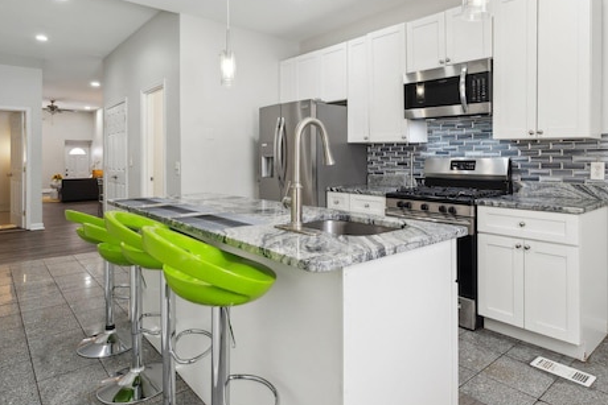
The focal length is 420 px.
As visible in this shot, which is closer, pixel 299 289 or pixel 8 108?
pixel 299 289

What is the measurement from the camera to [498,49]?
2865mm

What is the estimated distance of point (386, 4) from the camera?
3.89m

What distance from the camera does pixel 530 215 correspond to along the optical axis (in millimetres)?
2531

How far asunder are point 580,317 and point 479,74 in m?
1.74

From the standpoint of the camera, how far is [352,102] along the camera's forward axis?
13.3 feet

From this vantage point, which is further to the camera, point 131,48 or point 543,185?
point 131,48

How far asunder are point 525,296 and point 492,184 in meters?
0.96

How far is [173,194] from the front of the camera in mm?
4458

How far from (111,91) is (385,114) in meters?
4.59

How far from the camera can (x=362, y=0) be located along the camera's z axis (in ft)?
12.5

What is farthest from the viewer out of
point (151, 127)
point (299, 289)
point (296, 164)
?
point (151, 127)

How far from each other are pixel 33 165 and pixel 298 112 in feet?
18.0

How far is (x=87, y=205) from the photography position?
1123cm

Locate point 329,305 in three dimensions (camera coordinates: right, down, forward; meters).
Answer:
(0.08, 0.32, 1.32)

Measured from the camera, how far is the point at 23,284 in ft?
13.5

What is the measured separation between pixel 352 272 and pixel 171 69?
3.84 m

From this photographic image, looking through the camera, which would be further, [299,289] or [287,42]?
[287,42]

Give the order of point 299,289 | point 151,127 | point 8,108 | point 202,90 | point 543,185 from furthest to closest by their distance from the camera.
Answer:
point 8,108 → point 151,127 → point 202,90 → point 543,185 → point 299,289

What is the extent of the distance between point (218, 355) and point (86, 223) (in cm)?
152

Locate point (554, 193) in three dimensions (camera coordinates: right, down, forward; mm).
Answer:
(1780, -68, 2913)

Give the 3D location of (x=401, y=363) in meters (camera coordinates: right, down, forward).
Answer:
(0.33, 0.55, 1.46)

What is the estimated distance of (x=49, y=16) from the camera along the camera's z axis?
476 cm
